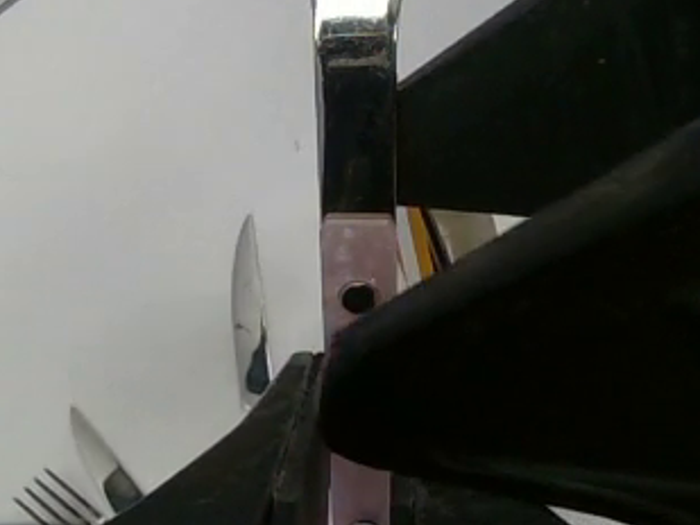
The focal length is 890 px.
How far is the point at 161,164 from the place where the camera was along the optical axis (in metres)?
0.532

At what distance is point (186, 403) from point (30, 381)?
84 mm

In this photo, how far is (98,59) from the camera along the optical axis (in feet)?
1.813

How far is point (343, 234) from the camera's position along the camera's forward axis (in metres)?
0.133

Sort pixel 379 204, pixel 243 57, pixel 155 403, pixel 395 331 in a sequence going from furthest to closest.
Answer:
1. pixel 243 57
2. pixel 155 403
3. pixel 379 204
4. pixel 395 331

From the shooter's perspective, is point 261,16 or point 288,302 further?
point 261,16

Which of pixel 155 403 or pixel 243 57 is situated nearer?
pixel 155 403

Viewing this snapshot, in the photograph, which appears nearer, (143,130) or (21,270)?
(21,270)

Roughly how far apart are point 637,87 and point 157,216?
418 millimetres

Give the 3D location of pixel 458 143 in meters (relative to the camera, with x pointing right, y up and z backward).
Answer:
(0.017, 0.018, -0.137)

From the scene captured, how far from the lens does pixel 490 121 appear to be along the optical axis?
13.5 cm

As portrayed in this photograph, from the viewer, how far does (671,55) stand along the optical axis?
0.130m

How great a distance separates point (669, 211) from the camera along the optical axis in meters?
0.070

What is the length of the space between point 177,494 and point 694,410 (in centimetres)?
5.0

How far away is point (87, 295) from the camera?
50.2 centimetres

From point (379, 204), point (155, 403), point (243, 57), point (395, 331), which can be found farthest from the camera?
point (243, 57)

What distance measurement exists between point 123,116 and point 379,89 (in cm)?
44.2

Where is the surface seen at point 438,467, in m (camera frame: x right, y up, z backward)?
(0.009, -0.021, -0.089)

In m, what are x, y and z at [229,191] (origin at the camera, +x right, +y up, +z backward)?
(-0.070, 0.042, -0.529)

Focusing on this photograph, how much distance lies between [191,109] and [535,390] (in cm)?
48.8

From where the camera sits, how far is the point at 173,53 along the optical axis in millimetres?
557

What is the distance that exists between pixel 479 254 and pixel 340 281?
0.054 metres

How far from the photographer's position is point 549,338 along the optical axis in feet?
0.257
